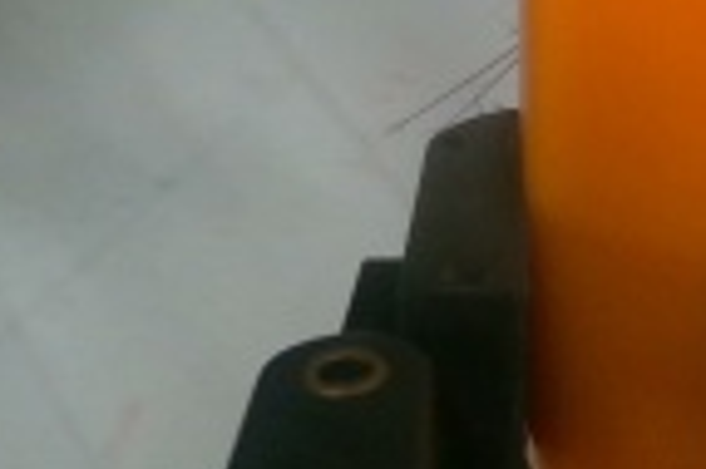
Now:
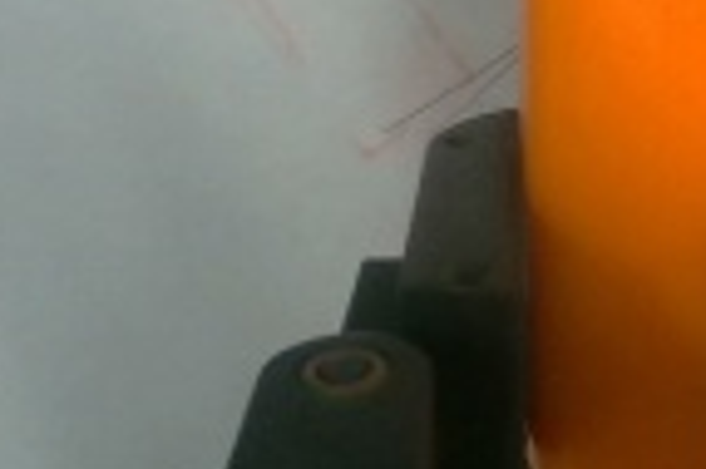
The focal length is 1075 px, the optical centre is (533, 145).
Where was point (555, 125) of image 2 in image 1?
moved
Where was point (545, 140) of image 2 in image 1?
moved
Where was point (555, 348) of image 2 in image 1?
moved
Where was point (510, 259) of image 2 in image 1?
on the gripper
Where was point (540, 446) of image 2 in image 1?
on the gripper
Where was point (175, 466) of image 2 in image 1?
out of view
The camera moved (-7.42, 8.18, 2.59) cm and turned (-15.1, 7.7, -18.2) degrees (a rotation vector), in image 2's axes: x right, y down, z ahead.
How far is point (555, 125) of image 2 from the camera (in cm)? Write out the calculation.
In image 1: it moved, so can't triangulate
Depth ≈ 8.8 cm
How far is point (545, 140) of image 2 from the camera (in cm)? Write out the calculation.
In image 1: it moved, so can't triangulate
Depth ≈ 8.8 cm
